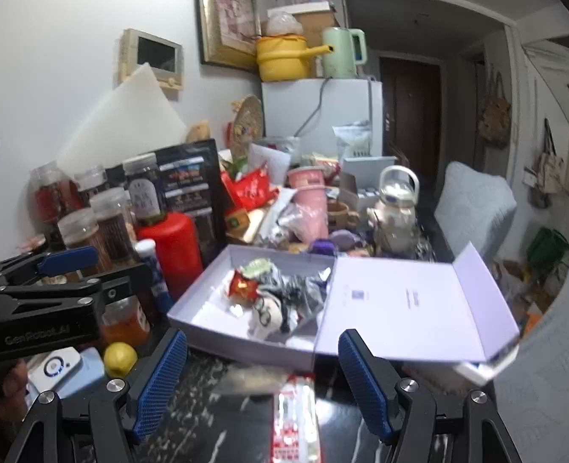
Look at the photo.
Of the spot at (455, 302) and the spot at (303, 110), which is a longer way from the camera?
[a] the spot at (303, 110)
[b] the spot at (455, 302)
a
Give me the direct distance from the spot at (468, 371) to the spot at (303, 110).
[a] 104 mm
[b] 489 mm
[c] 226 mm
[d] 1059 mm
d
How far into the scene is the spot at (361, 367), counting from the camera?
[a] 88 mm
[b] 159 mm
a
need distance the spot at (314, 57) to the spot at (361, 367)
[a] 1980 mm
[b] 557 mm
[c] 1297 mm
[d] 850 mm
c
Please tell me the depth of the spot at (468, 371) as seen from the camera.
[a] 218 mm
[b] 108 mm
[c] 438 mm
a
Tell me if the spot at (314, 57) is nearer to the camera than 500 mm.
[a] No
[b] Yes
a
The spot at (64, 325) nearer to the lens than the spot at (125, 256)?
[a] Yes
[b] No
a
